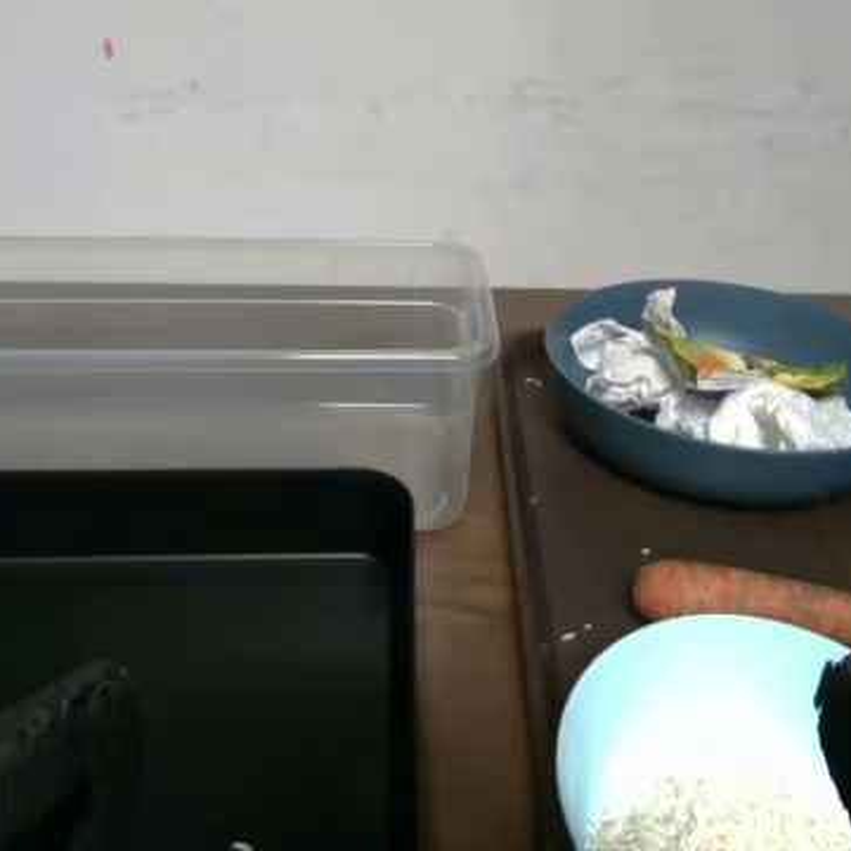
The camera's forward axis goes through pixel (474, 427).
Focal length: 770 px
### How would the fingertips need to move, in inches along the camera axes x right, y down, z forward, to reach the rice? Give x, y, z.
(3.8, 3.4, 5.5)

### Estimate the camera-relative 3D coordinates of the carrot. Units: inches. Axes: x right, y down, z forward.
(3.2, 2.5, 12.0)

